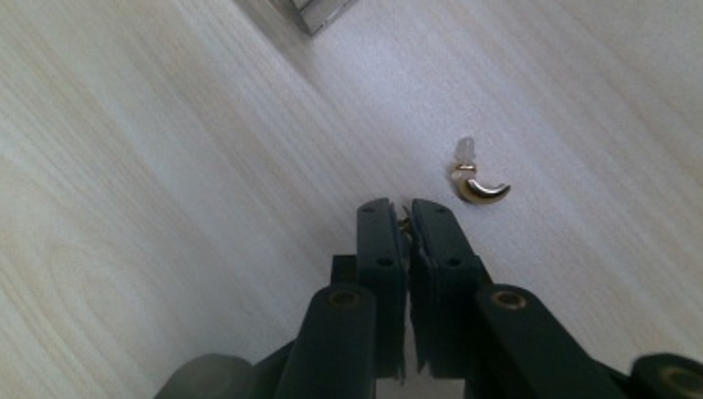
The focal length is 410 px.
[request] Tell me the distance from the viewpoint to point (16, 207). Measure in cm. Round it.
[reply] 12 centimetres
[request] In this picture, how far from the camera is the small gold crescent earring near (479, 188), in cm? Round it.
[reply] 11 centimetres
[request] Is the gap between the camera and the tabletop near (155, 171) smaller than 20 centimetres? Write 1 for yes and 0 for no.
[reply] 1
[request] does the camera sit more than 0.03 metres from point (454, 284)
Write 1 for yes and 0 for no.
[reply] 1
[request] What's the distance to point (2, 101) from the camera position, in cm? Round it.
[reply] 12 centimetres
